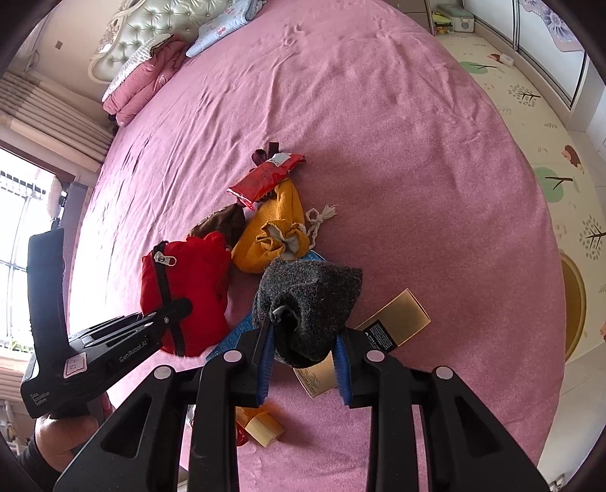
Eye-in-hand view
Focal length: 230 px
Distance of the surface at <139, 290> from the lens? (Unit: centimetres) 42.1 cm
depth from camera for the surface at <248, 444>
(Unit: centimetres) 23.0 cm
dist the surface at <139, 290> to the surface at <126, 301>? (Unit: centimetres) 8.7 cm
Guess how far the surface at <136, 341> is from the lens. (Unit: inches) 4.3 in
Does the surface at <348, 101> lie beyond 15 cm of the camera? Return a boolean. True
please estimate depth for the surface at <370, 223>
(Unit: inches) 9.5 in
